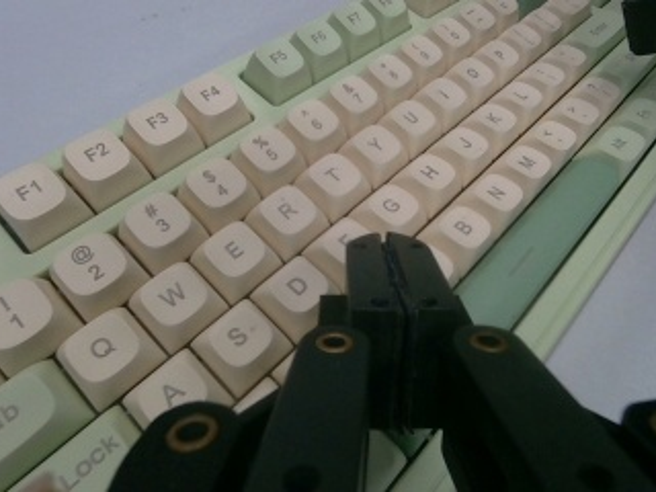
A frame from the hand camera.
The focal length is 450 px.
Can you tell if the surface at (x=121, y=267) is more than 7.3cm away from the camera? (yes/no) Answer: Yes
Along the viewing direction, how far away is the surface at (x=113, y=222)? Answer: 12cm
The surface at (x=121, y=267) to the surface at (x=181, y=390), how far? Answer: 3cm
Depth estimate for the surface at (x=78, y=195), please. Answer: 12cm
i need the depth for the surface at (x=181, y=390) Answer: 10cm
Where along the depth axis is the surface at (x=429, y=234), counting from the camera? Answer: 13cm
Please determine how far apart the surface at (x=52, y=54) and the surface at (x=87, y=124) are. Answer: 5cm
